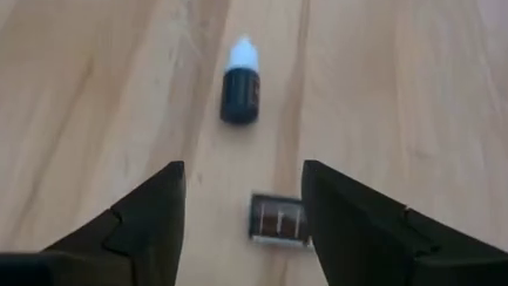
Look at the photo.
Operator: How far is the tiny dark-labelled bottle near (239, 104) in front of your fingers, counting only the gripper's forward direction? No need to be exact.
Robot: Something like 0.07 m.
